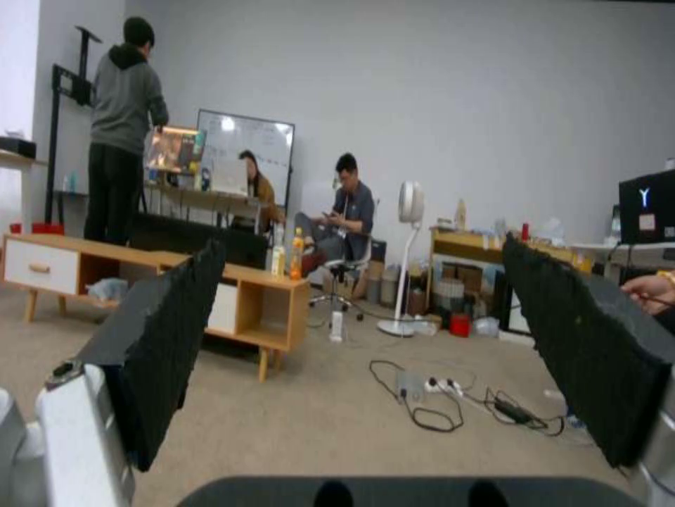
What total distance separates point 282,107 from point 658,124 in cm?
461.8

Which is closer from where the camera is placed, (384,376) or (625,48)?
(384,376)

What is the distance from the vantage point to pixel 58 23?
344.8 centimetres

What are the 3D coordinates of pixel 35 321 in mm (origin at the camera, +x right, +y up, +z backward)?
(-1760, -300, -1952)

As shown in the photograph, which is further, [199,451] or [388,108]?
[388,108]

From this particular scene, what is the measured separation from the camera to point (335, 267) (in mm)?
2967

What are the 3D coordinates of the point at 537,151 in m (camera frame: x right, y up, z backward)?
(2.440, 0.934, -4.232)

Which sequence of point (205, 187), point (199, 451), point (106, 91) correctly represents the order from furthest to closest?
1. point (205, 187)
2. point (106, 91)
3. point (199, 451)

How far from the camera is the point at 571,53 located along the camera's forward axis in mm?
4159

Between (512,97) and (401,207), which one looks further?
(512,97)

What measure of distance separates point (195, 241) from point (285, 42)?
3461 mm

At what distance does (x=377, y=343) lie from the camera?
8.469 ft

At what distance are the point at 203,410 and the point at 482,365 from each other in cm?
190.4

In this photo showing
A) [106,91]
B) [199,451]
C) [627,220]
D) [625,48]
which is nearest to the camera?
[199,451]

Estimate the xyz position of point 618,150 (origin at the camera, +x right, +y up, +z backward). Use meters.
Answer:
(3.322, 0.913, -4.088)

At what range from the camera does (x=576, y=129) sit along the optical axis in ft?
13.637

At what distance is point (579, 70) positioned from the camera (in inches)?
163.23

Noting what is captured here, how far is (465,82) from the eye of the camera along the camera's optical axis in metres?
4.372

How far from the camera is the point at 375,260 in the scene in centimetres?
403.8

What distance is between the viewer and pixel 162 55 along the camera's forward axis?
5020 mm

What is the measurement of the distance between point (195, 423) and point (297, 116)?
13.050 feet

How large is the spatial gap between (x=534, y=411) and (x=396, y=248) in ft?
9.201

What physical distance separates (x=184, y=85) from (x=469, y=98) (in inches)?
157.65
